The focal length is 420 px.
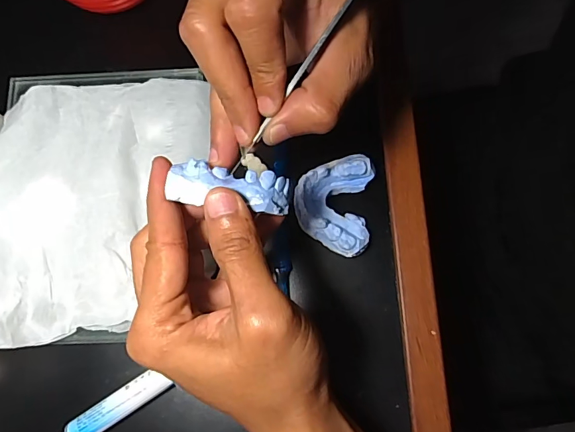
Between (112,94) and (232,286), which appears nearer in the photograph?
(232,286)

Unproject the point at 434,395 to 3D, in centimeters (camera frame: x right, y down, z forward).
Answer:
(9.3, 11.4, 26.5)

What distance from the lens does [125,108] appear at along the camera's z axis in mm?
306

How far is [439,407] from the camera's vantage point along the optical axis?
0.264 m

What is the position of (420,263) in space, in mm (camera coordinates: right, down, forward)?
(90, 32, 284)

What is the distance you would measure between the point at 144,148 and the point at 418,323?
226mm

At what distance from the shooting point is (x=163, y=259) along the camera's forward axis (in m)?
0.189

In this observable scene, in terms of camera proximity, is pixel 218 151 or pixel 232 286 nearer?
pixel 232 286

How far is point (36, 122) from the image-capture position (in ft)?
0.970

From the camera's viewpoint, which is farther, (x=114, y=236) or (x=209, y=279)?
(x=114, y=236)

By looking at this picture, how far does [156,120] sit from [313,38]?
156 millimetres

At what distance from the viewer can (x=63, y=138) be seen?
30.4cm

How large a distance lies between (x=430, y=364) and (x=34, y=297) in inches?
10.31

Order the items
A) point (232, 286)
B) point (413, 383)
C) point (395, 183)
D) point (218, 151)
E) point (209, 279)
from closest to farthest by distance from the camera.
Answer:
point (232, 286) < point (218, 151) < point (209, 279) < point (413, 383) < point (395, 183)

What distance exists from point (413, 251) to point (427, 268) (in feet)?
0.047

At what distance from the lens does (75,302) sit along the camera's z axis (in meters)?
0.272

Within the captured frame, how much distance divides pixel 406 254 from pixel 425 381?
0.082m

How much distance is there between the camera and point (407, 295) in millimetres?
280

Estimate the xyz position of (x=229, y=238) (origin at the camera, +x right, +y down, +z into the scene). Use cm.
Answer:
(-2.5, 1.0, 18.2)

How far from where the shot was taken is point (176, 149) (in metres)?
0.301

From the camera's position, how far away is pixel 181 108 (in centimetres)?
30.7

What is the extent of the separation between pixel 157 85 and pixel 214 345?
0.685 feet

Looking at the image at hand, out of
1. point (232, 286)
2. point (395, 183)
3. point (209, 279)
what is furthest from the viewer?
point (395, 183)
